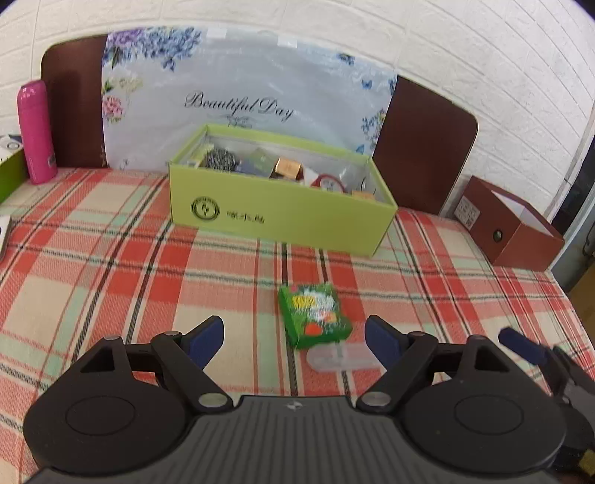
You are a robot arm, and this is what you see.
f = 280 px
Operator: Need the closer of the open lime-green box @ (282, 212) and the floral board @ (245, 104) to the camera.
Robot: the open lime-green box
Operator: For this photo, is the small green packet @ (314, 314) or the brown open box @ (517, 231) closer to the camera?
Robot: the small green packet
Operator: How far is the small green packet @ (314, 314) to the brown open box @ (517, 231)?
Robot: 42.4 cm
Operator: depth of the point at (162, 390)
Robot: 5.9 cm
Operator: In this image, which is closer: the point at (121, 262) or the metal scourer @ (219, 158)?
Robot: the point at (121, 262)
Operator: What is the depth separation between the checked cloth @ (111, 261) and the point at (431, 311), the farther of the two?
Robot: 6.3 cm
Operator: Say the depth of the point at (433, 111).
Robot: 40.4 cm
